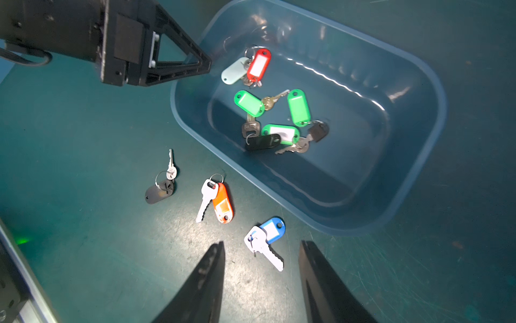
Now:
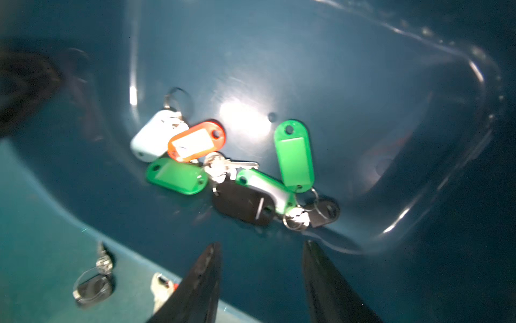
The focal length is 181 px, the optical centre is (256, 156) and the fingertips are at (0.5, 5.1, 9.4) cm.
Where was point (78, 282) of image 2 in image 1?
[156, 180]
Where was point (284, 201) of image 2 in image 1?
[292, 134]
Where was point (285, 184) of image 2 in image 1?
[294, 122]
